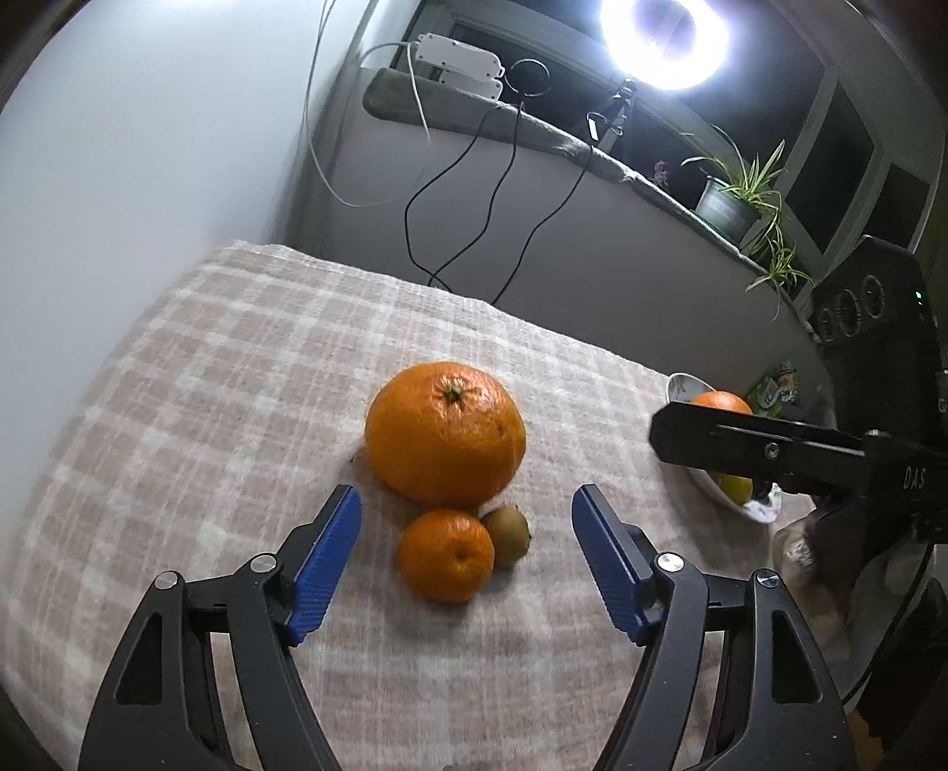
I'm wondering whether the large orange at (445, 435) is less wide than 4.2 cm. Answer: No
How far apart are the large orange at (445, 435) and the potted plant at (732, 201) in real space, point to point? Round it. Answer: Approximately 78 cm.
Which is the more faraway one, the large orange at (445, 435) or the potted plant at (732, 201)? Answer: The potted plant is further.
